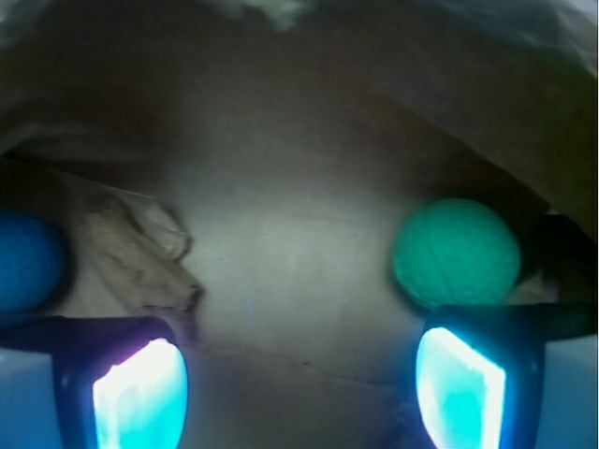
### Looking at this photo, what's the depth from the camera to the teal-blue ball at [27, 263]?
Roughly 0.105m from the viewpoint.

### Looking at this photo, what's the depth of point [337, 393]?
Roughly 0.122m from the viewpoint.

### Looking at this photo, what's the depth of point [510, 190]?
Roughly 0.114m from the viewpoint.

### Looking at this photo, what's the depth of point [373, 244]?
Roughly 0.129m from the viewpoint.

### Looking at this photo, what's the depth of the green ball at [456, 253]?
Roughly 0.091m from the viewpoint.

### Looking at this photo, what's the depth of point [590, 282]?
Roughly 0.100m from the viewpoint.

